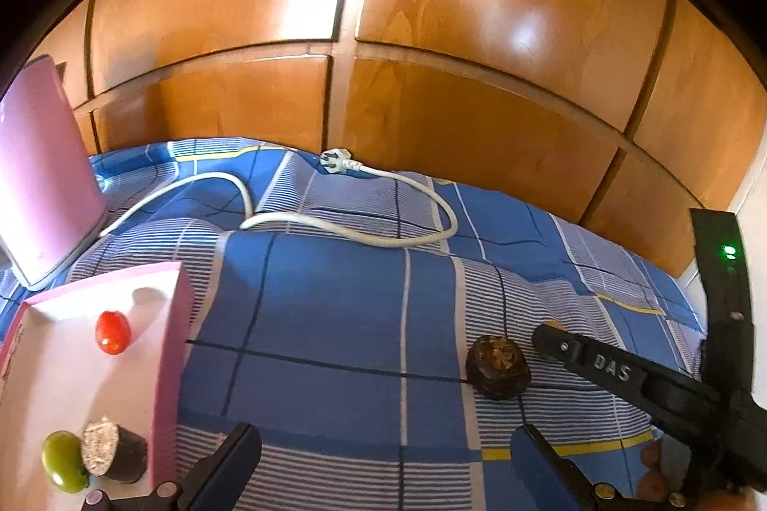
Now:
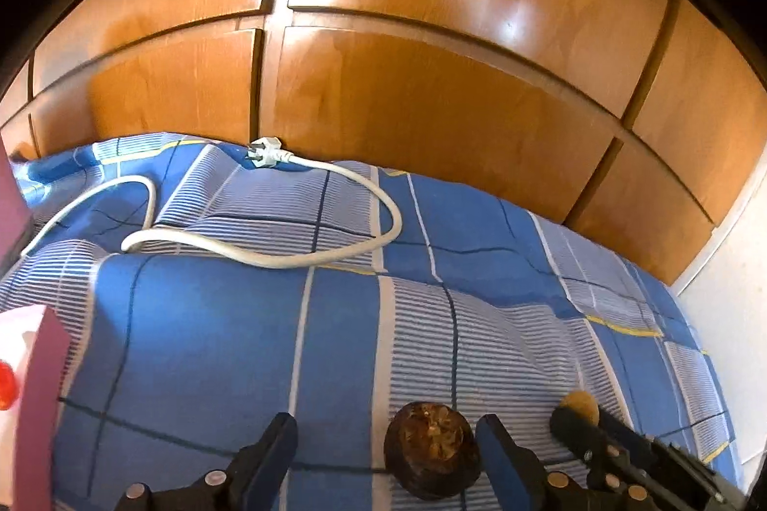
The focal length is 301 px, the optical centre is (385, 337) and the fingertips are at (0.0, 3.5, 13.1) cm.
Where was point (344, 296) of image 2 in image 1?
[430, 268]
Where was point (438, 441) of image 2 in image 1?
[500, 358]
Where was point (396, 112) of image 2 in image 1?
[443, 132]
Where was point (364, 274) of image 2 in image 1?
[440, 254]
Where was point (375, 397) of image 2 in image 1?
[456, 334]
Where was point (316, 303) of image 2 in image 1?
[413, 271]
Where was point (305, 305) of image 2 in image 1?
[408, 272]
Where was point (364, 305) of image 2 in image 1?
[445, 274]
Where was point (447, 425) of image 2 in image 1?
[506, 348]
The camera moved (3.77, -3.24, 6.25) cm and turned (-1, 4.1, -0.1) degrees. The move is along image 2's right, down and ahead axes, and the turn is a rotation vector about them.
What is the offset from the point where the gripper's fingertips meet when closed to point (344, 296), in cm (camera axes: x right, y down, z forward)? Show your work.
In image 1: (430, 268)
Lens distortion: small
Without the rotation = (430, 268) rotated by (1, -4.1, 0.1) degrees = (408, 263)
Parallax in x = 408 − 344 = 64 px
Pixels from centre = 408 − 385 = 23 px
Depth = (focal length × move right − pixels from centre × move ahead) / parallax = (301 × 3.77 − 23 × 6.25) / 64 = (1134.77 − 143.75) / 64 = 991.02 / 64 = 15.5 cm
Right of the camera = (x − centre x) × depth / focal length = (344 − 385) × 15.5 / 301 = -2.1 cm
Down from the camera = (y − centre y) × depth / focal length = (296 − 337) × 15.5 / 301 = -2.1 cm
From the fingertips = (right, down, depth) − fingertips = (-2.1, -2.1, 15.5) − (0.0, 3.5, 13.1) = (-2.1, -5.6, 2.4) cm
Would the fingertips close on that exact spot? no
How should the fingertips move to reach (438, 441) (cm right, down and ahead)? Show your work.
In image 1: (500, 358)
Lens distortion: small
Without the rotation = (500, 358) rotated by (1, -4.1, 0.1) degrees = (476, 352)
Parallax in y = 352 − 441 = -89 px
Pixels from centre = 352 − 337 = 15 px
Depth = (focal length × move down − pixels from centre × move ahead) / parallax = (301 × (-3.24) − 15 × 6.25) / (-89) = (-975.24 − 93.75) / (-89) = -1068.99 / (-89) = 12.0 cm
Right of the camera ≈ 2.2 cm
Down from the camera ≈ 4.4 cm
From the fingertips = (right, down, depth) − fingertips = (2.2, 4.4, 12.0) − (0.0, 3.5, 13.1) = (2.2, 0.9, -1.1) cm
Would the fingertips close on that exact spot? maybe
